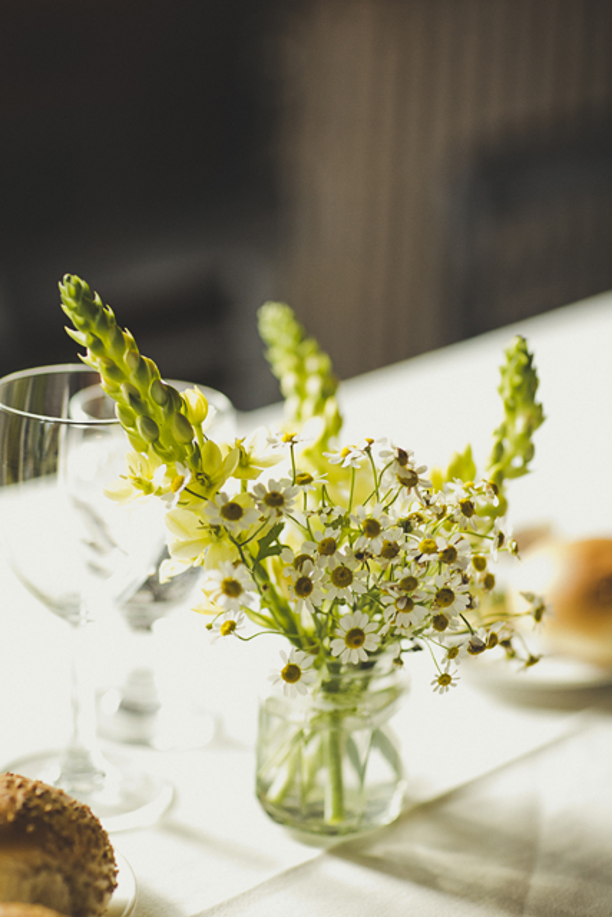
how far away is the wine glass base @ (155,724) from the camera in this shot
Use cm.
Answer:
Its depth is about 73.2 cm.
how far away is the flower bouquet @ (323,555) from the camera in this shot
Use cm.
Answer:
Its depth is about 57.0 cm.
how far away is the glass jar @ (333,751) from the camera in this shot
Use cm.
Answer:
Its depth is about 64.4 cm.
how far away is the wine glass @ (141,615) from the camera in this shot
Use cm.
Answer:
Its depth is about 71.2 cm.
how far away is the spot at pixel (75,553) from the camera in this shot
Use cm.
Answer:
Its depth is about 62.6 cm.
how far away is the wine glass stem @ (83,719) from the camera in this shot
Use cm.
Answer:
Its depth is about 68.1 cm.
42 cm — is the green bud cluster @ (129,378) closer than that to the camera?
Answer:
no
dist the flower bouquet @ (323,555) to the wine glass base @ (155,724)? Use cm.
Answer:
roughly 20.1 cm
